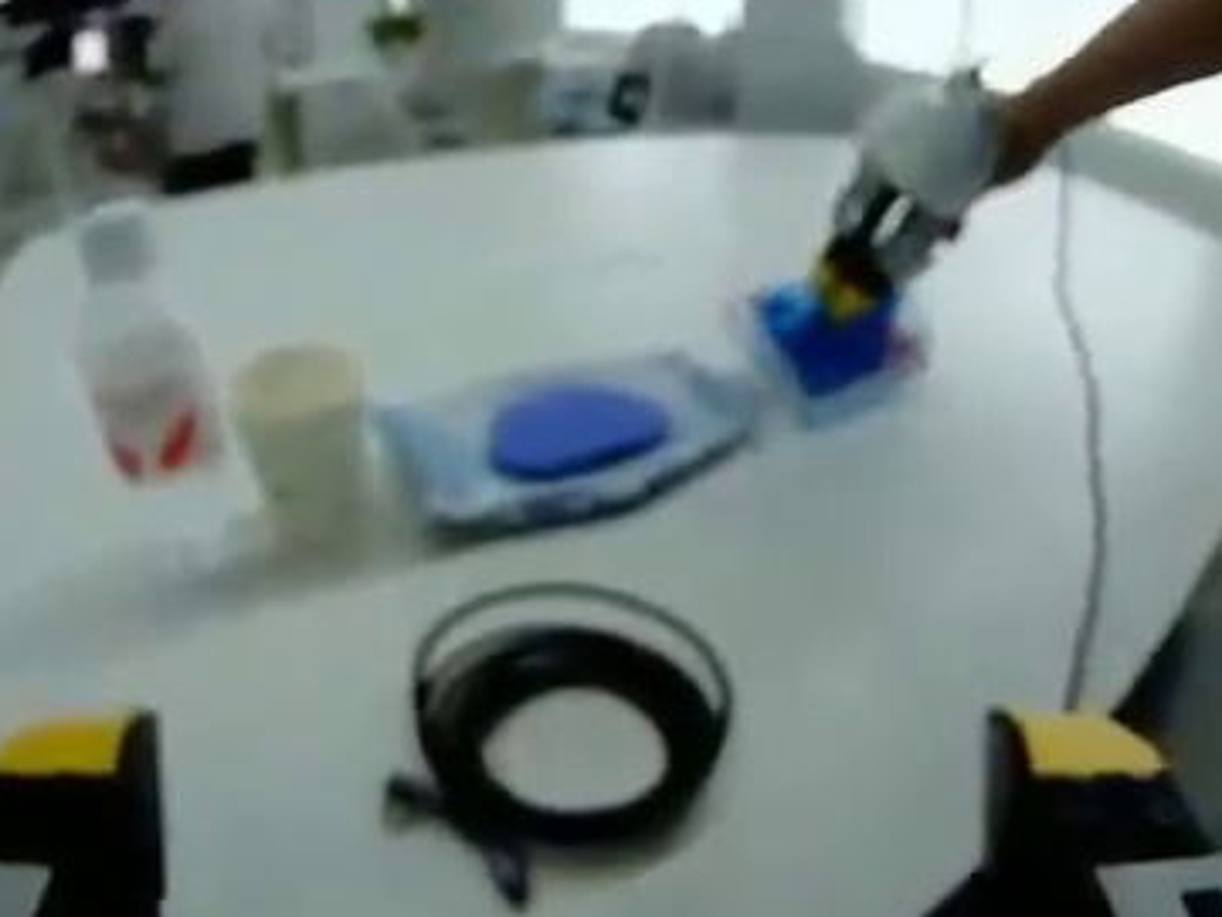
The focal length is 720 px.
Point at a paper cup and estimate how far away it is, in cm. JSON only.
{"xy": [300, 395], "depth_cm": 31.4}
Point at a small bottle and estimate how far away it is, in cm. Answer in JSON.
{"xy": [147, 378], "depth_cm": 26.0}
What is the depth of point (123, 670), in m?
0.260
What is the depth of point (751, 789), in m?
0.229
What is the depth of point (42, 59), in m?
2.178
